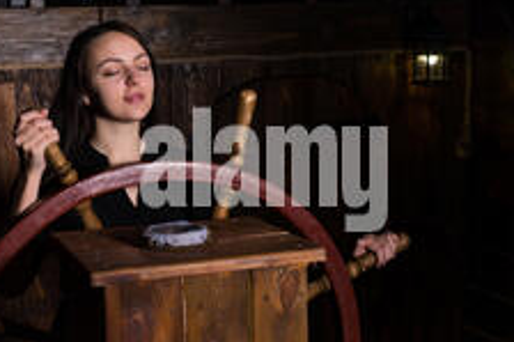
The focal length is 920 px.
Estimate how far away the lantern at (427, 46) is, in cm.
358.8
